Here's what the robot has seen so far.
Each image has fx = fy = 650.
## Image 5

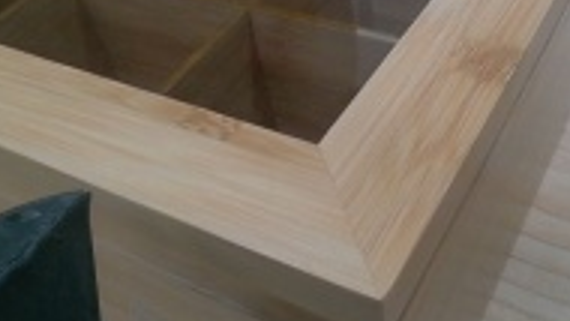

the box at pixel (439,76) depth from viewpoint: 12.6 cm.
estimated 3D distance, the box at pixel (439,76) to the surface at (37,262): 8.2 cm.
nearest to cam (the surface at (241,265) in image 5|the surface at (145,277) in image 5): The surface at (241,265) in image 5.
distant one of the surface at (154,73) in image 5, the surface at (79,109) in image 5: The surface at (154,73) in image 5.
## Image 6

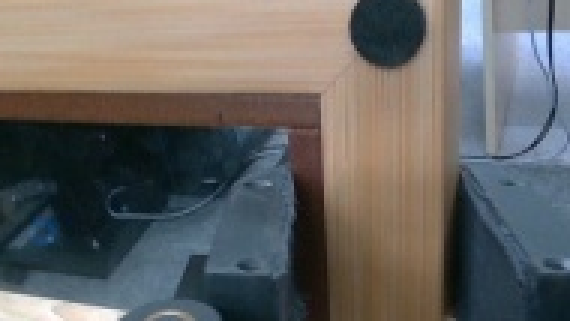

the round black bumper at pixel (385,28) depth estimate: 8.3 cm.
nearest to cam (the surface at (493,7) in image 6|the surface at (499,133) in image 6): The surface at (493,7) in image 6.
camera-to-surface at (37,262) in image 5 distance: 7.4 cm.
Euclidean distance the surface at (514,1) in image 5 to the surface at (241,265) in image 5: 8.5 cm.
